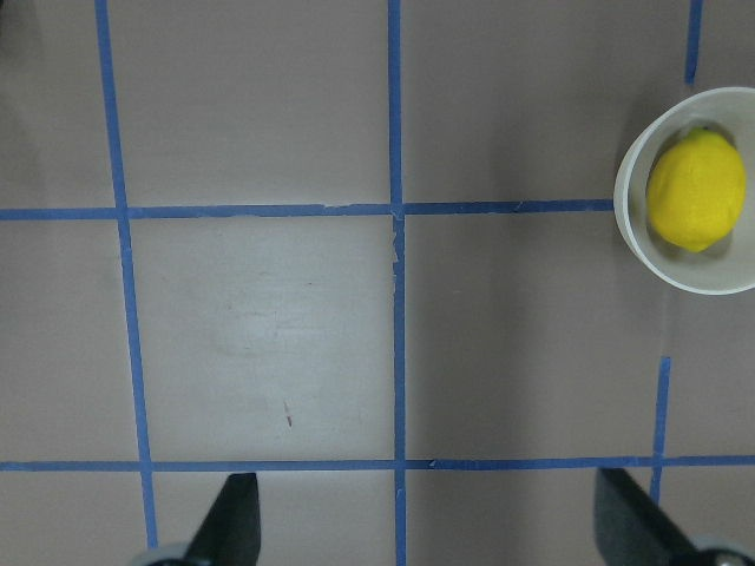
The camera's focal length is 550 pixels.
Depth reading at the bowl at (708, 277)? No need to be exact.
The estimated depth of the bowl at (708, 277) from the camera is 0.44 m.
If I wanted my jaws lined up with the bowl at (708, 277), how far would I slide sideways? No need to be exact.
The TCP must translate sideways to align with the bowl at (708, 277), by 0.25 m to the right.
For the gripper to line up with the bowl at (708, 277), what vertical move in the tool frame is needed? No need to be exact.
The gripper-frame vertical offset from the gripper line to the bowl at (708, 277) comes out to 0.03 m up.
